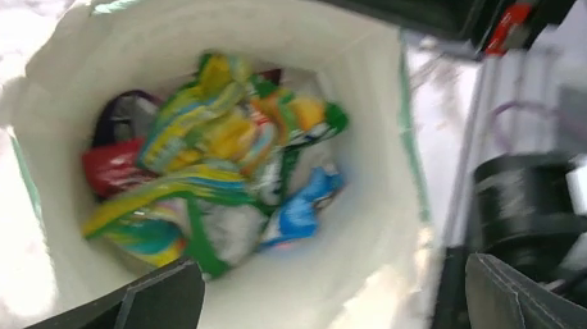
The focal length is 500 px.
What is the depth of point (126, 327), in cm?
9.7
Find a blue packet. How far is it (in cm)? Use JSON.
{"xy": [294, 222], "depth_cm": 41.4}
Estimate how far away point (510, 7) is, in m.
0.157
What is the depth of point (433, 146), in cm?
53.6
